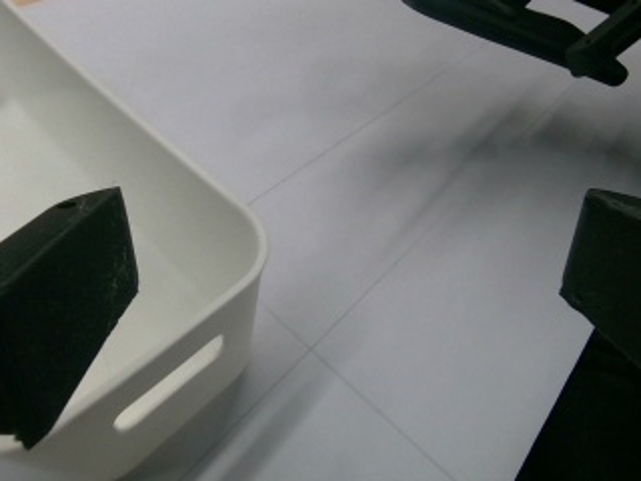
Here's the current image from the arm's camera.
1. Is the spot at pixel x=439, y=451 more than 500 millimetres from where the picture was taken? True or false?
False
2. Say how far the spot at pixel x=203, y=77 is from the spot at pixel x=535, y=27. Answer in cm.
24.1 centimetres
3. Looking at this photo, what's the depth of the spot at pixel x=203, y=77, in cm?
35.0 centimetres
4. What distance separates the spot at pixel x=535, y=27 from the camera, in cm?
24.7 centimetres
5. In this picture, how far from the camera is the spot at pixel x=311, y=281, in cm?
24.7 centimetres
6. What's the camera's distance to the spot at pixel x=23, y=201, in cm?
25.2 centimetres
